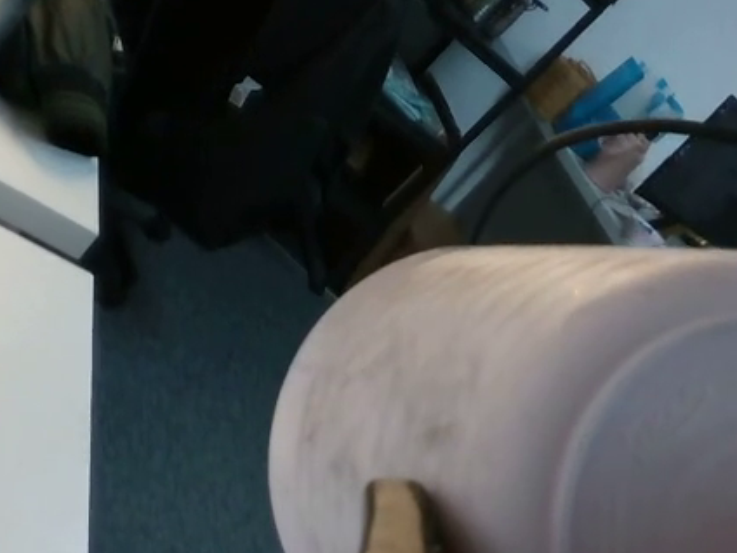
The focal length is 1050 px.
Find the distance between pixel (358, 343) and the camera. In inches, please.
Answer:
About 6.2 inches.
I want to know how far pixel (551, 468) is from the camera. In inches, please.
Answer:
About 4.3 inches.
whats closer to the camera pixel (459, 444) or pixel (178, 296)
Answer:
Pixel (459, 444).
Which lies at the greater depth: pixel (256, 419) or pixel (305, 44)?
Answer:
Pixel (256, 419).
